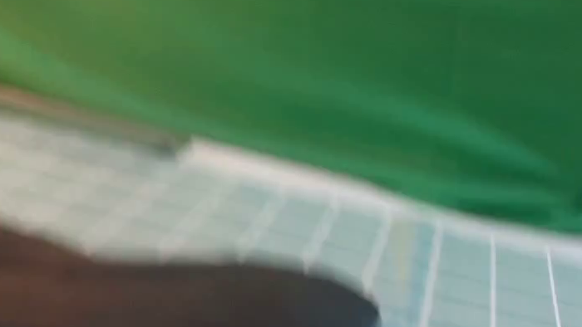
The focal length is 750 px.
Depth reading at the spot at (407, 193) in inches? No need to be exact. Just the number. 26
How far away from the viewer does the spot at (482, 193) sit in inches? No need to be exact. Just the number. 26
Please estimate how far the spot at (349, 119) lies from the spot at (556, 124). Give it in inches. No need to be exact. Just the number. 7
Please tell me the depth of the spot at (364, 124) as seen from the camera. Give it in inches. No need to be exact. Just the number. 27
